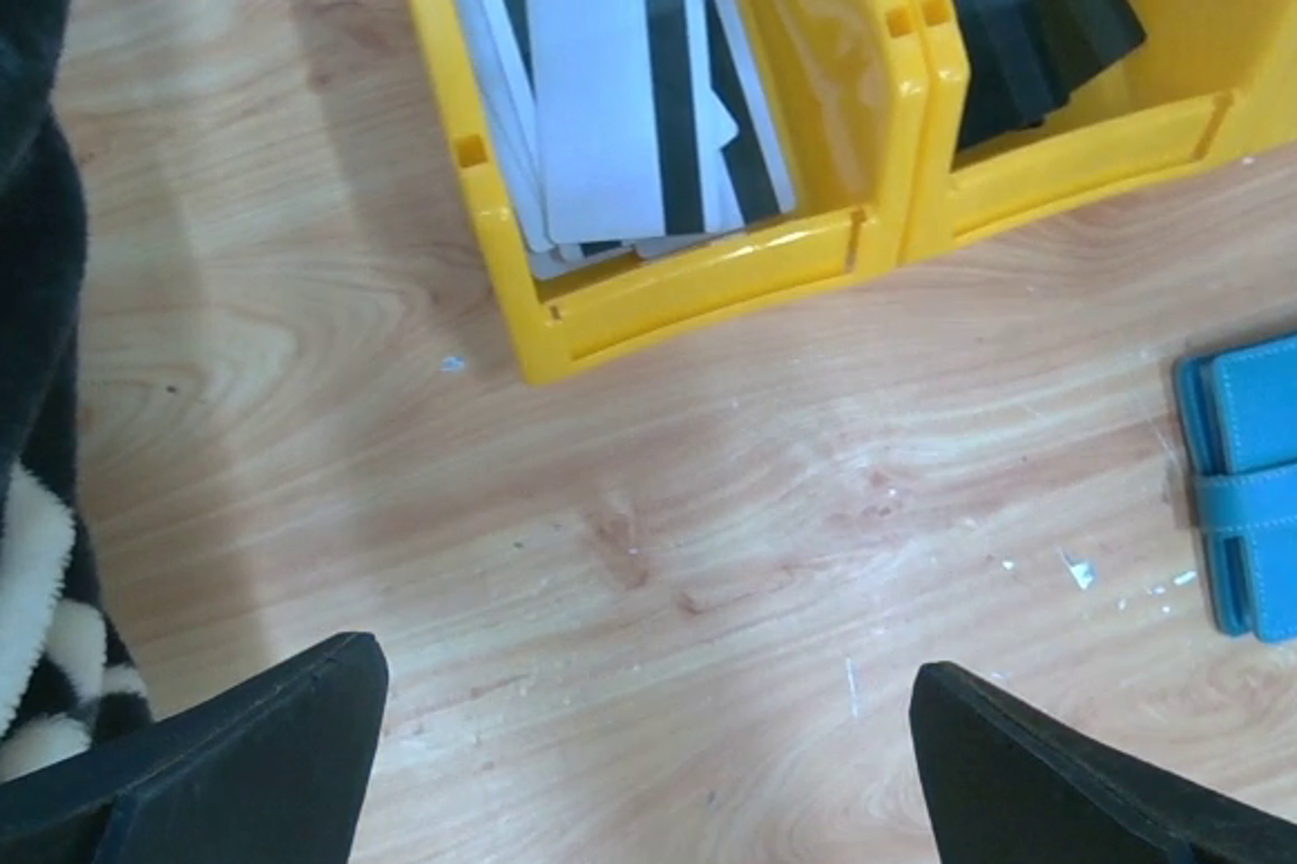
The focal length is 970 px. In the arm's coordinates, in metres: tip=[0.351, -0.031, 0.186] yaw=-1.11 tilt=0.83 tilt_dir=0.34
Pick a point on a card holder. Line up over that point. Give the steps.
Card holder: pixel (1295, 429)
Going straight down, the gripper lands at: (567, 575)
Offset right in the image ≈ 0.251 m
Offset up in the image ≈ 0.055 m
Image right, in the arm's axes = (cos(yaw), sin(yaw)) = (cos(-1.11), sin(-1.11)) = (0.445, -0.896)
Image up, in the arm's axes = (-sin(yaw), cos(yaw)) = (0.896, 0.445)
Move = offset right × image right + offset up × image up = 0.251 × (0.445, -0.896) + 0.055 × (0.896, 0.445) = (0.161, -0.200) m
Goal = tip + move = (0.351, -0.031) + (0.161, -0.200) = (0.512, -0.231) m
Distance to move = √(0.161² + (-0.200)²) = 0.257 m
Lined up before the move (within 0.02 m)? 0.257 ≥ 0.02, so no
